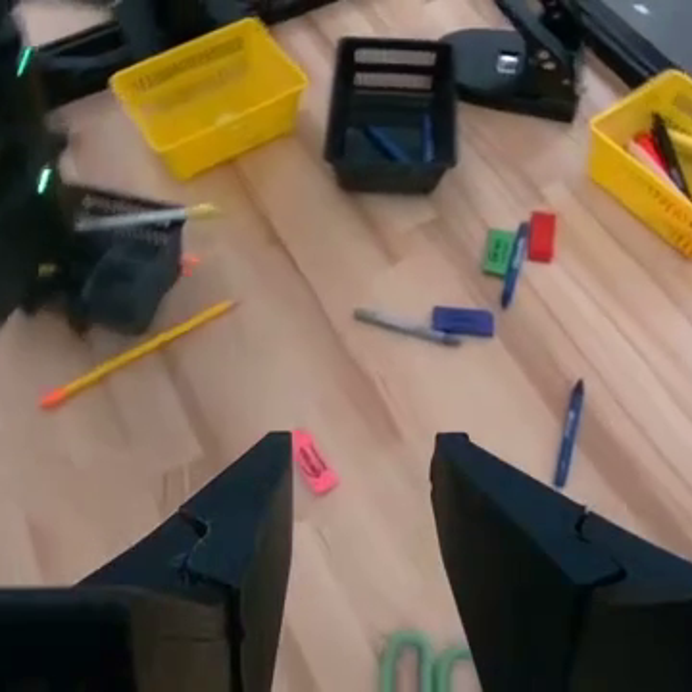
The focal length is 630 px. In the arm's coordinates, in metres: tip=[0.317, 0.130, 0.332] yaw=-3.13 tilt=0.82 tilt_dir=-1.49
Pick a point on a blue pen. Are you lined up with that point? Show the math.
Blue pen: at (569, 427)
Where the gripper would land if it went straight down: (366, 604)
Error right in the picture: about 0.157 m
Error up in the picture: about 0.123 m
Picture right, in the arm's axes = (cos(yaw), sin(yaw)) = (cos(-3.13), sin(-3.13)) = (-1.000, -0.012)
Picture up, in the arm's axes = (-sin(yaw), cos(yaw)) = (0.012, -1.000)
Move = error right * picture right + error up * picture up = 0.157 * (-1.000, -0.012) + 0.123 * (0.012, -1.000) = (-0.156, -0.125) m
New position = tip + move = (0.317, 0.130) + (-0.156, -0.125) = (0.161, 0.005) m
Distance to move = sqrt((-0.156)^2 + (-0.125)^2) = 0.200 m
Lined up (within 0.02 m)? 0.200 >= 0.02, so no
